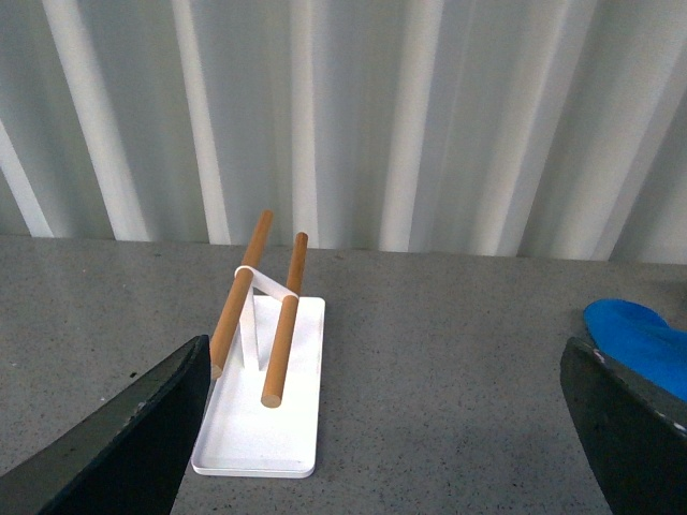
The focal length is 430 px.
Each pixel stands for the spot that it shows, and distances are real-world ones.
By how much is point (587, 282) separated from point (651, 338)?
8.60 inches

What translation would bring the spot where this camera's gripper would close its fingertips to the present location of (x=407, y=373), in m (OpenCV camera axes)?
(0.063, 0.102, 0.377)

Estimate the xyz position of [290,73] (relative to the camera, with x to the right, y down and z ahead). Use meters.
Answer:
(-0.070, -0.253, 0.567)

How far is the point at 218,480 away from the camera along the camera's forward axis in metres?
0.364

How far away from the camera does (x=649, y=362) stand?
426 millimetres

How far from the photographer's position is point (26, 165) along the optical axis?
63.2cm

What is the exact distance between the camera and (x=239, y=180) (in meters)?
0.663

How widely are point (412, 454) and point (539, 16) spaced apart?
0.534m

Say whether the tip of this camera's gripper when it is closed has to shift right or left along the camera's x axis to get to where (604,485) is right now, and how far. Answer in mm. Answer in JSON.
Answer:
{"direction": "right", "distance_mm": 44}

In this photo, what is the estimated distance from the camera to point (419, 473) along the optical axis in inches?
14.83

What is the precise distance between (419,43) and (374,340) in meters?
0.374

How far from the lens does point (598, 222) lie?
67.3 cm

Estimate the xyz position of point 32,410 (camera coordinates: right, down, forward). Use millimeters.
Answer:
(-304, 144, 416)

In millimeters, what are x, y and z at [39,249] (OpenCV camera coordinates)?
(-479, -23, 669)

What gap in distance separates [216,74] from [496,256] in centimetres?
50.8

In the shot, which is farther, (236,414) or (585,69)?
(585,69)

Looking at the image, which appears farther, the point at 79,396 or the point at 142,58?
the point at 142,58

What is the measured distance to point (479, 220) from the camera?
0.705 m

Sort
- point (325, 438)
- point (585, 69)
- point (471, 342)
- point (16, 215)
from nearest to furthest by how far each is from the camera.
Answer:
point (325, 438)
point (471, 342)
point (585, 69)
point (16, 215)

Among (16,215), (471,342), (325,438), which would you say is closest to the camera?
(325,438)

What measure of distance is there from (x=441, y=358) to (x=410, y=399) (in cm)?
7.7

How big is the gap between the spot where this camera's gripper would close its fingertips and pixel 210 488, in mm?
328

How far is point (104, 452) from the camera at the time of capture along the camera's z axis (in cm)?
6.3

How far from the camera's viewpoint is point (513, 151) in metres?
0.621

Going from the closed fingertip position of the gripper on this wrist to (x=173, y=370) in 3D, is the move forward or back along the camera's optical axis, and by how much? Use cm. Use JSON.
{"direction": "back", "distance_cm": 1.8}

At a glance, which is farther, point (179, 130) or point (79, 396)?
point (179, 130)

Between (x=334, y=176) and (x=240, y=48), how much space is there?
21.3cm
